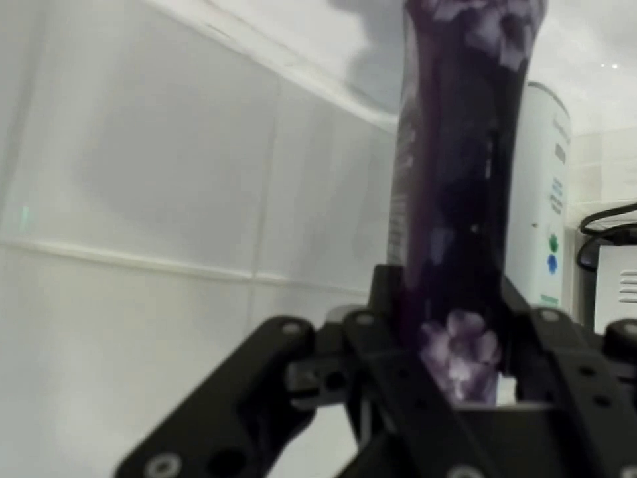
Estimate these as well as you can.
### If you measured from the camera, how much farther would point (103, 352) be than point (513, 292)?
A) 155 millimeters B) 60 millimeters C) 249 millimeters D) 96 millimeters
B)

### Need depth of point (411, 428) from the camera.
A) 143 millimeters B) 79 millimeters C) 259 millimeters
B)

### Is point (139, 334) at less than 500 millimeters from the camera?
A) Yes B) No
A)

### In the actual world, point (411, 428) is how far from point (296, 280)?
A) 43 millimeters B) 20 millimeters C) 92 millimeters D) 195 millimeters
D)

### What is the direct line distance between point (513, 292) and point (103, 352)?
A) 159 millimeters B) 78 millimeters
A)

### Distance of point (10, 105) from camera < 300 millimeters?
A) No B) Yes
B)

